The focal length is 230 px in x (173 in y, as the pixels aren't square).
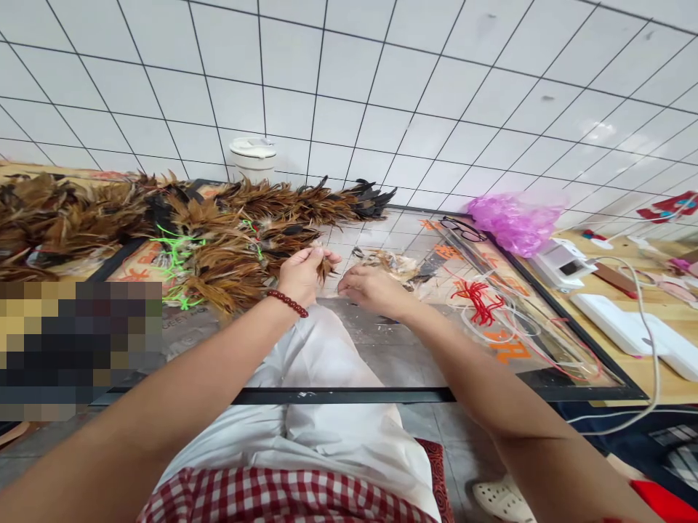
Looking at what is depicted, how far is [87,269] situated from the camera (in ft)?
1.071

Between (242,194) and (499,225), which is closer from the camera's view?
(242,194)

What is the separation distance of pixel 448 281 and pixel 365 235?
0.420 meters

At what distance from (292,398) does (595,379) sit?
1.472ft

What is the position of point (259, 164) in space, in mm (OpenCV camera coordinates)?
(-180, -260, 454)

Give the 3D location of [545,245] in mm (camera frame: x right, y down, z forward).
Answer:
(464, -49, 578)

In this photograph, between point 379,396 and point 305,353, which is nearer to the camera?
point 379,396

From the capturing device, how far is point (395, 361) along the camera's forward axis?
114.5cm

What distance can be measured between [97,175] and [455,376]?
2.904 feet

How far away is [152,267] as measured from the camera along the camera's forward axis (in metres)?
0.342

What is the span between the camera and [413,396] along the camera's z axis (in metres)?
0.285

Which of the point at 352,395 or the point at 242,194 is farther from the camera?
the point at 242,194

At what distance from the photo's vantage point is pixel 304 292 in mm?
298

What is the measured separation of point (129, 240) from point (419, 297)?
51.5 cm

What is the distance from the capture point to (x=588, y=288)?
1.995ft

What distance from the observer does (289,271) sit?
1.006 ft

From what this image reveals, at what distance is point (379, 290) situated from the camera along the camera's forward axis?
31.5 centimetres

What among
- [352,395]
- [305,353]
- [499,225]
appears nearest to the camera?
[352,395]

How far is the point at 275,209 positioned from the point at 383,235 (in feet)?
1.487

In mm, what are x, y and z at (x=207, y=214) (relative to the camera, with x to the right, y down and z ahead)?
(-212, -93, 329)

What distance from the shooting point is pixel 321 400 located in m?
0.257

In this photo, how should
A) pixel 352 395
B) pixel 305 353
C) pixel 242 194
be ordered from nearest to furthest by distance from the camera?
pixel 352 395, pixel 305 353, pixel 242 194

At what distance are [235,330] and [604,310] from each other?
663 millimetres
